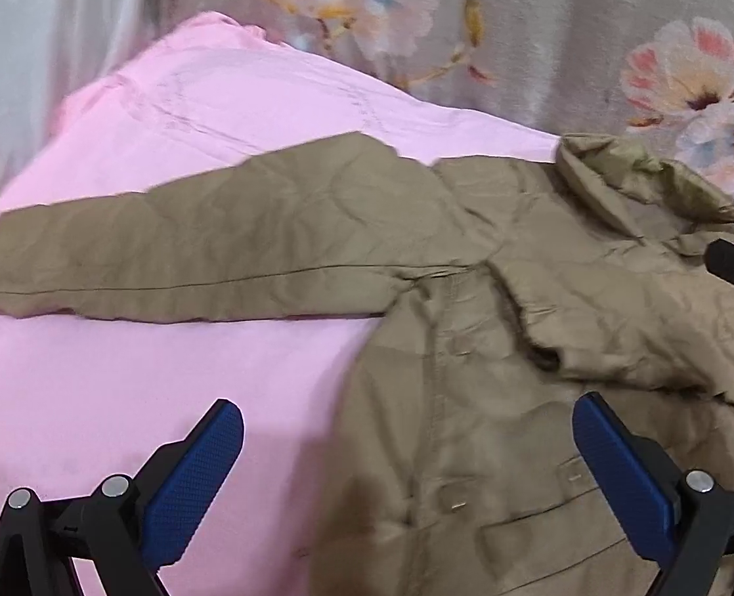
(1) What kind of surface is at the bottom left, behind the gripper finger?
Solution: It is a surface covered with plain pink fabric.
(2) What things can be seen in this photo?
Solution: A khaki jacket, pink fabric, grey fabric with a flower pattern, and a gripper with blue pads are in view.
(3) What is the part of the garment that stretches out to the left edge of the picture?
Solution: A jacket sleeve
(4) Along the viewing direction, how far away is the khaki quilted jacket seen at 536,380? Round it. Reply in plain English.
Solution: Looks like 22 centimetres.
